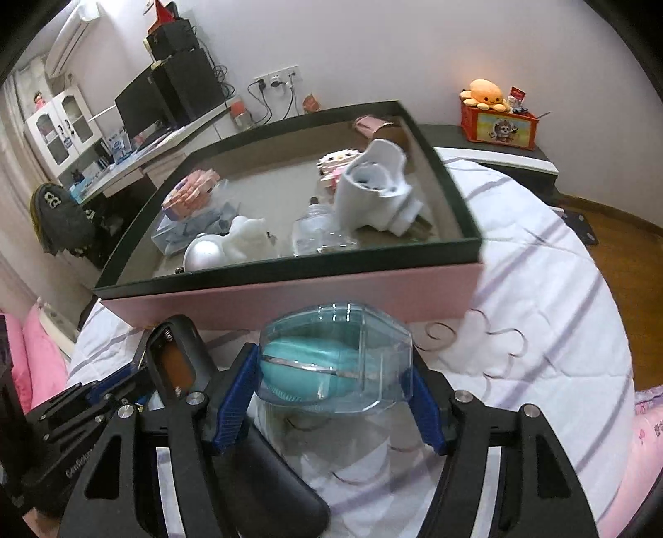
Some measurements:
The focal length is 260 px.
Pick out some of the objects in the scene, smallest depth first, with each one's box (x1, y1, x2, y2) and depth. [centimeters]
- white plastic device: [334, 139, 423, 237]; 14.1 cm
- copper cylinder: [354, 115, 409, 152]; 21.1 cm
- pink and green box: [95, 101, 482, 330]; 28.9 cm
- orange octopus plush: [460, 79, 511, 112]; 63.9 cm
- red pirate box: [460, 99, 539, 150]; 68.4 cm

